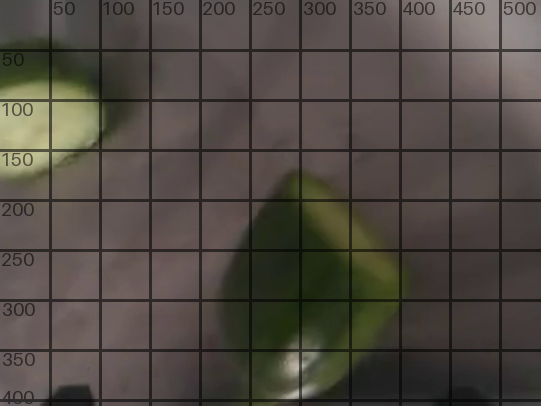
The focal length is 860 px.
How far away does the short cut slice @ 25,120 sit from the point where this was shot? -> 5.6in
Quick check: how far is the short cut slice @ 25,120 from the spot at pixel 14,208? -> 1.0in
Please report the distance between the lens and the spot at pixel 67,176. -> 6.4in
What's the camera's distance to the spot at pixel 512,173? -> 6.0in
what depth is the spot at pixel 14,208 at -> 6.4in
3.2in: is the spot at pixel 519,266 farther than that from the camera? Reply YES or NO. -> YES
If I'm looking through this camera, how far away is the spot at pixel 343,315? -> 5.3in
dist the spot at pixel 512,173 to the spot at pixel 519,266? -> 0.6in
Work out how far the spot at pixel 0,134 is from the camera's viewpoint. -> 5.6in
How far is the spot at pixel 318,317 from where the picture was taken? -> 5.4in
